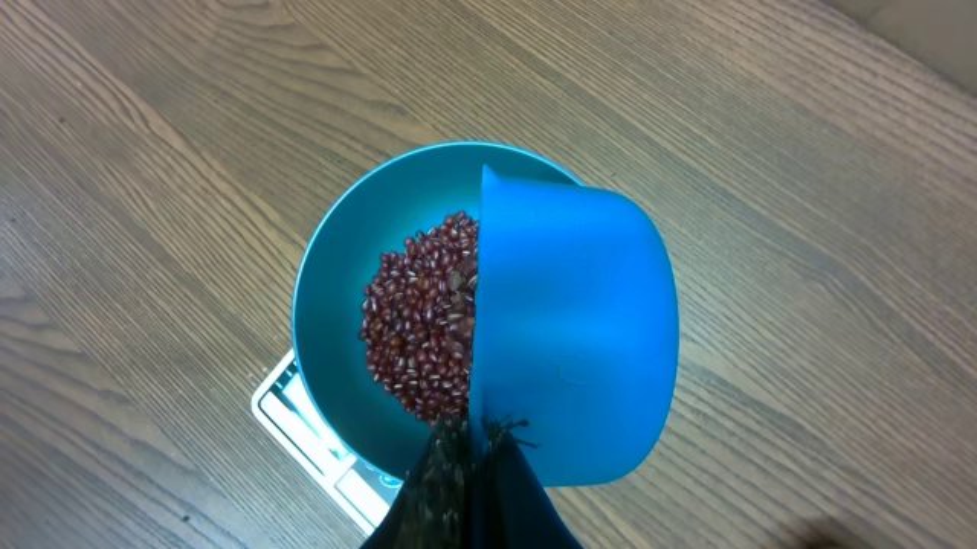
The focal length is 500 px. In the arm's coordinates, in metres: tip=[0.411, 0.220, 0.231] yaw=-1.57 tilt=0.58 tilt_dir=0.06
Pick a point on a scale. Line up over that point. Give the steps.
Scale: at (361, 488)
Spot straight below the gripper: (501, 377)
Offset right in the picture ≈ -0.088 m
Offset up in the picture ≈ -0.068 m
Picture right, in the arm's axes = (cos(yaw), sin(yaw)) = (cos(-1.57), sin(-1.57)) = (0.001, -1.000)
Picture up, in the arm's axes = (-sin(yaw), cos(yaw)) = (1.000, 0.001)
Move = offset right · picture right + offset up · picture up = -0.088 · (0.001, -1.000) + (-0.068) · (1.000, 0.001) = (-0.068, 0.088) m
Goal = tip + move = (0.411, 0.220) + (-0.068, 0.088) = (0.343, 0.308) m
Distance to move = √((-0.068)² + 0.088²) = 0.111 m
Lined up before the move (within 0.02 m)? 0.111 ≥ 0.02, so no
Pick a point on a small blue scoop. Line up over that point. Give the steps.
Small blue scoop: at (574, 366)
Spot straight below the gripper: (501, 377)
Offset right in the picture ≈ 0.018 m
Offset up in the picture ≈ 0.016 m
Picture right, in the arm's axes = (cos(yaw), sin(yaw)) = (cos(-1.57), sin(-1.57)) = (0.001, -1.000)
Picture up, in the arm's axes = (-sin(yaw), cos(yaw)) = (1.000, 0.001)
Move = offset right · picture right + offset up · picture up = 0.018 · (0.001, -1.000) + 0.016 · (1.000, 0.001) = (0.016, -0.018) m
Goal = tip + move = (0.411, 0.220) + (0.016, -0.018) = (0.427, 0.202) m
Distance to move = √(0.016² + (-0.018)²) = 0.024 m
Lined up before the move (within 0.02 m)? 0.024 ≥ 0.02, so no
